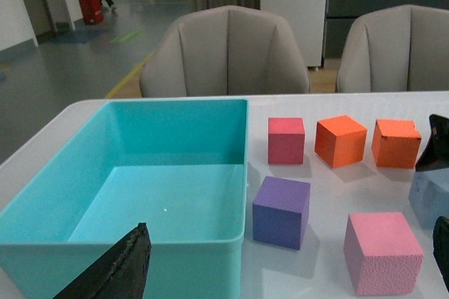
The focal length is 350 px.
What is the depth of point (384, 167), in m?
0.572
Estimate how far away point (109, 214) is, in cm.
48.8
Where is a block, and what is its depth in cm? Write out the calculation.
Location: (383, 253)
Opposite edges: (383, 212), (383, 294)
Size in the image = 294 - 212 = 82 px
Real size: about 8.4 cm
Distance from the camera = focal length * real size / size in the image = 350 * 8.4 / 82 = 35.9 cm
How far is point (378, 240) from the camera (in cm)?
35.0
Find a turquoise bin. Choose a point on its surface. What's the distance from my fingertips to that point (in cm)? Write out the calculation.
Where the fingertips would meet: pixel (281, 220), depth: about 10.2 cm
Turquoise bin: pixel (158, 163), depth: about 59.7 cm
Ahead = object depth - fingertip depth = 59.7 - 10.2 = 49.5 cm
Right of the fingertips: about -16.6 cm
Down from the fingertips: about 0.7 cm
Straight-line distance = sqrt(ahead^2 + right^2 + down^2) = sqrt(49.5^2 + (-16.6)^2 + 0.7^2) = 52.2 cm
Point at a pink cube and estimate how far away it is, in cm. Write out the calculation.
Location: (286, 131)
Opposite edges: (286, 118), (286, 163)
Size in the image = 163 - 118 = 45 px
Real size: about 7.6 cm
Distance from the camera = focal length * real size / size in the image = 350 * 7.6 / 45 = 59.1 cm
